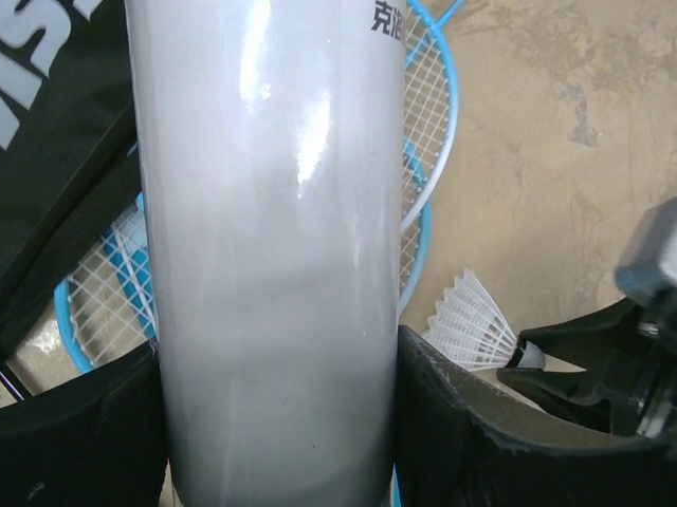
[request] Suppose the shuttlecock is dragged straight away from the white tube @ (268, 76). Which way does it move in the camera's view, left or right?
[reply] right
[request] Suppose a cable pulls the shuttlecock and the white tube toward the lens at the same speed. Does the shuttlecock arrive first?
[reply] no
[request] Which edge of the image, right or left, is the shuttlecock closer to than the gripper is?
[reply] right
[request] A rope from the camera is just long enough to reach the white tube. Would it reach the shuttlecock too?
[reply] no
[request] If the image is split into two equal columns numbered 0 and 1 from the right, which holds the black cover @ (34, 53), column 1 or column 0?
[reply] column 1
